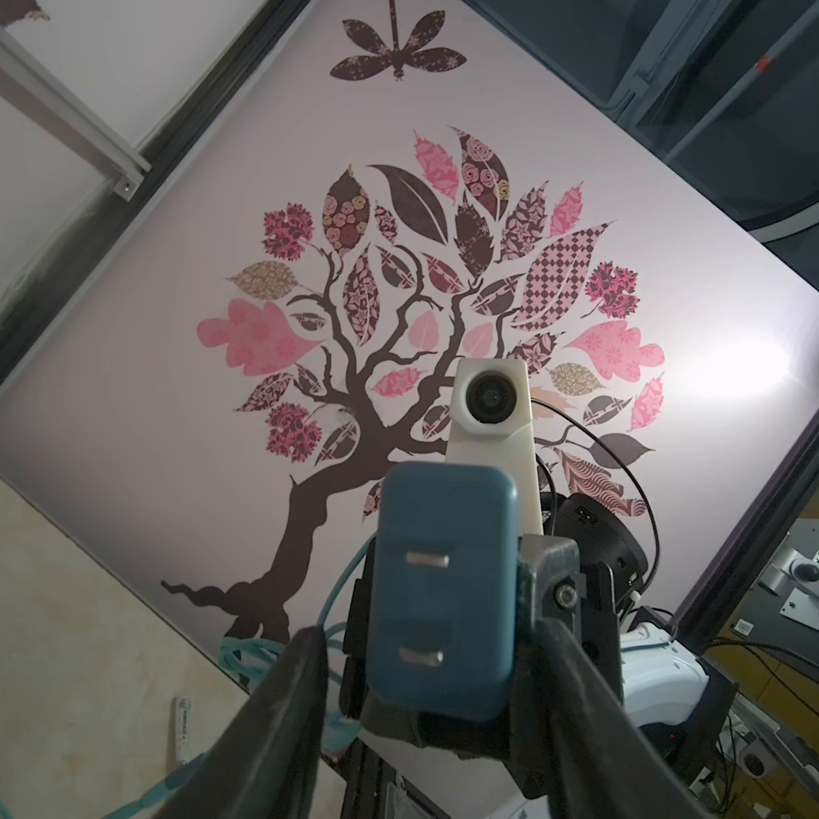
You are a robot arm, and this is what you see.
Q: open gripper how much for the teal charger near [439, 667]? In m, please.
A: Something like 0.026 m.
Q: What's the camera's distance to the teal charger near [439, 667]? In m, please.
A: 0.080 m, roughly.
